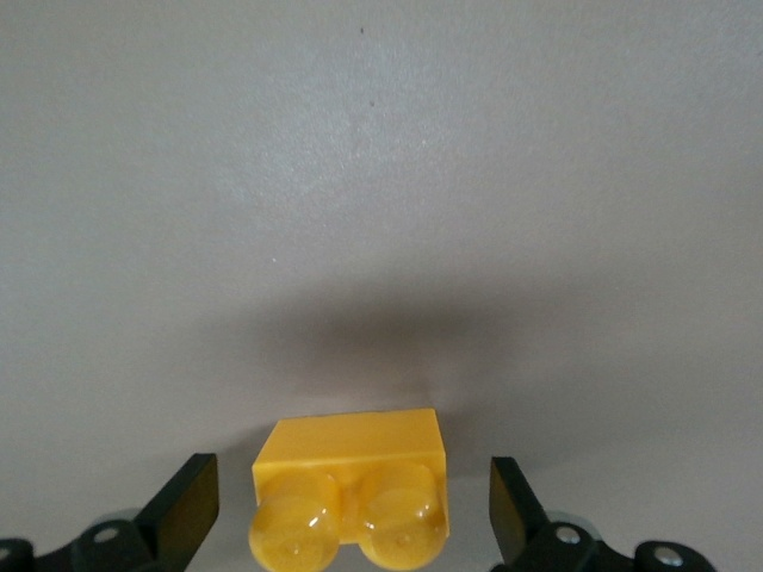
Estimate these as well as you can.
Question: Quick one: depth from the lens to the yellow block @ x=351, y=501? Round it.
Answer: 0.14 m

